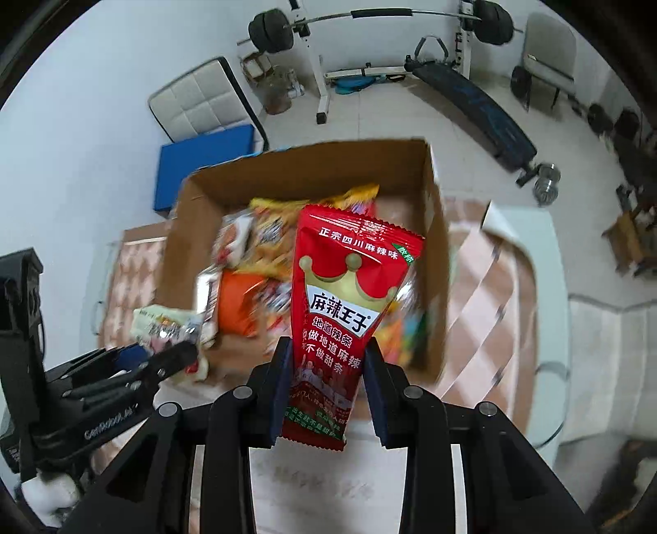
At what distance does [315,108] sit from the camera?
5.148 ft

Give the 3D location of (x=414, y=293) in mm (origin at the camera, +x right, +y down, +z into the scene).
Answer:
(93, 20, 293)

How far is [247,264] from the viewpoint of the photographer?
1.171 feet

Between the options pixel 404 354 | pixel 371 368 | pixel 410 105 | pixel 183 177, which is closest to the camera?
pixel 371 368

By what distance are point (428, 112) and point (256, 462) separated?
1853mm

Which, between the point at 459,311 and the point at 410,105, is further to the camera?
the point at 410,105

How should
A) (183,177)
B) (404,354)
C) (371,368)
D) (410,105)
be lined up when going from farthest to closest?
(410,105), (183,177), (404,354), (371,368)

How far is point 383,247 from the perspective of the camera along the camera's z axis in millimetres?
93

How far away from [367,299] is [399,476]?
1.119 feet

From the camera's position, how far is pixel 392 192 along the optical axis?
1.160ft

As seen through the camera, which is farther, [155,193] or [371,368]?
[155,193]

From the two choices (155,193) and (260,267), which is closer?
(260,267)

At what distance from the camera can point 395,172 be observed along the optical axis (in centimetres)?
30.9

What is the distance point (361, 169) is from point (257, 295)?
0.731ft

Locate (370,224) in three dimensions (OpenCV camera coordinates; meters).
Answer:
(0.013, -0.020, 0.094)

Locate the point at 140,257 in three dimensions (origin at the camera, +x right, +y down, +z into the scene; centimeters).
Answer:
(-50.8, -4.9, 50.7)

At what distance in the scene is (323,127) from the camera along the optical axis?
1.49 meters

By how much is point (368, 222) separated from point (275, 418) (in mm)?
77

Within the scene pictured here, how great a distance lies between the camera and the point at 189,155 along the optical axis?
0.80m

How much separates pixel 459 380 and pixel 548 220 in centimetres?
30.7

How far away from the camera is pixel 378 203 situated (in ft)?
1.20

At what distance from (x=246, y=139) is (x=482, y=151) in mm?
1250

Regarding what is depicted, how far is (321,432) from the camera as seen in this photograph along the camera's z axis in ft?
0.35
